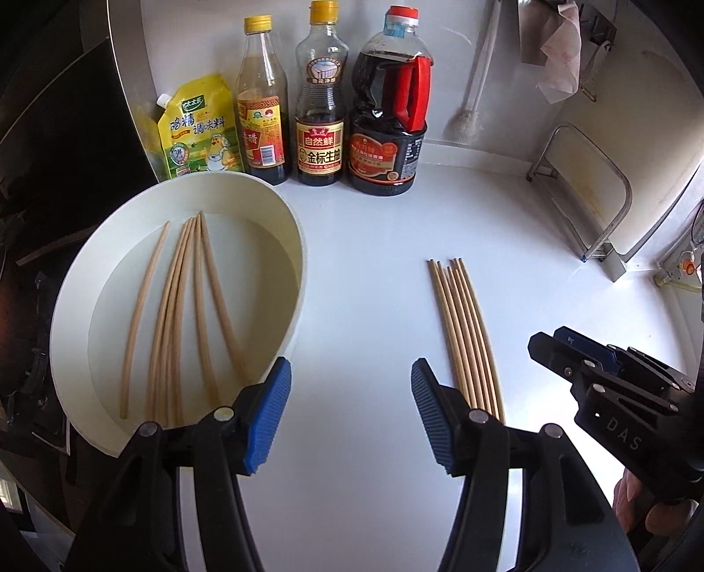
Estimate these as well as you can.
What's the straight distance from point (x=307, y=136) over to point (x=403, y=383) in millimeters? Roughly is fine. Number only.
298
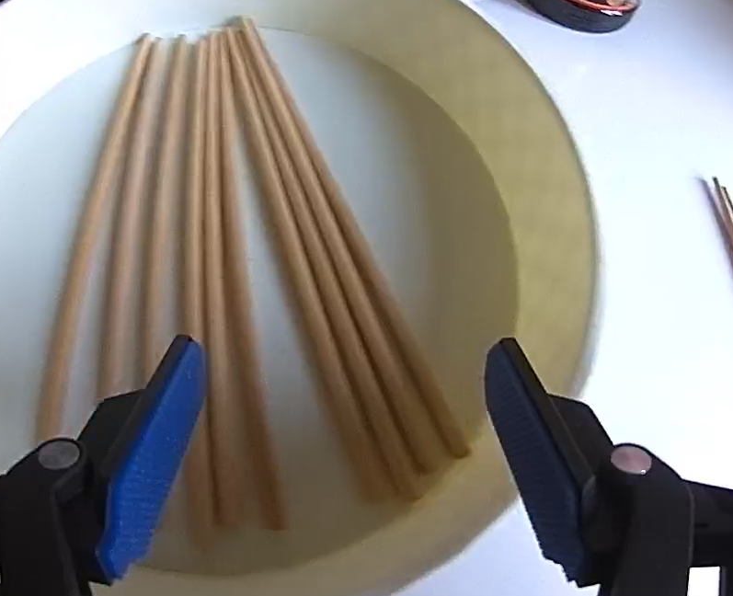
What's the straight distance from point (x=323, y=22) over to point (x=635, y=242) in millimeters? Roughly is fine. Number only.
205
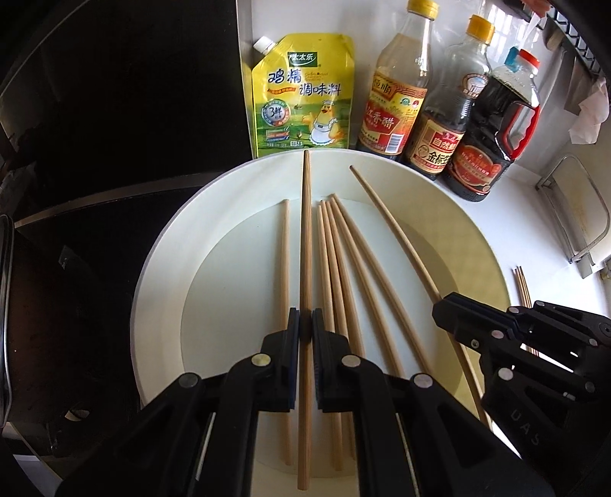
What's the straight distance from point (x=443, y=282) over to point (x=158, y=266) in millimeters? Roughly is fine. Number only.
251
